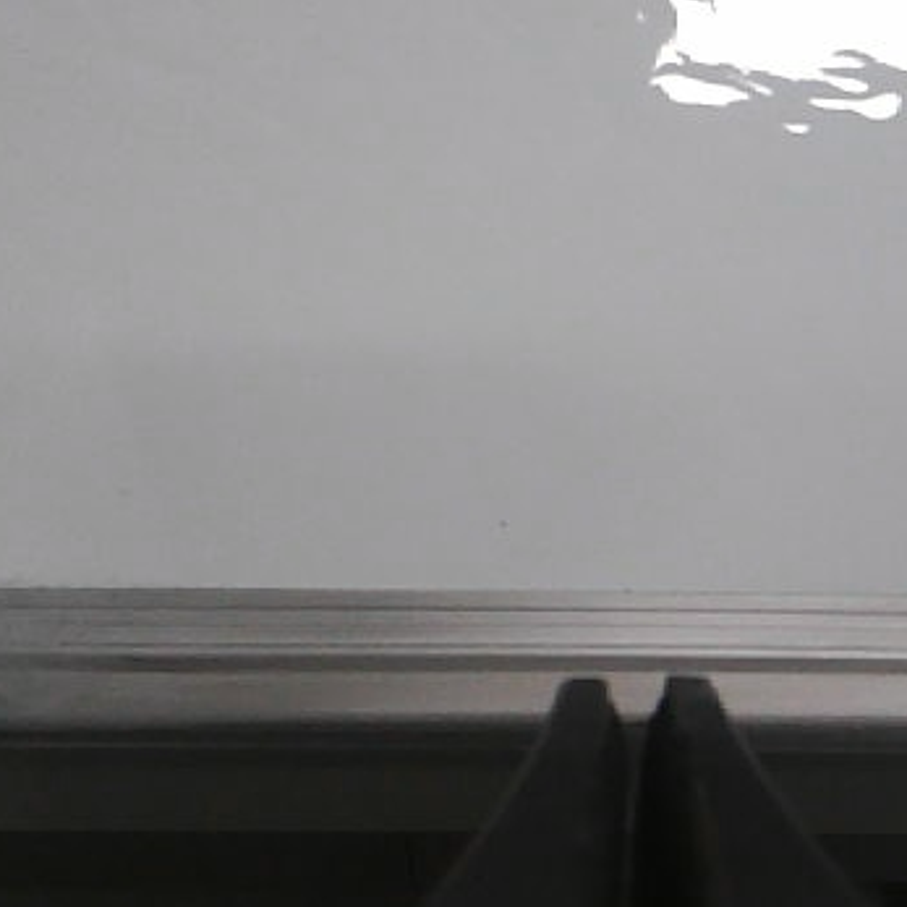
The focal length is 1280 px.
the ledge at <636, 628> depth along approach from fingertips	6.3 centimeters
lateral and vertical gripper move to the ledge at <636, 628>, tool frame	0.1 centimeters to the right / 2.2 centimeters down
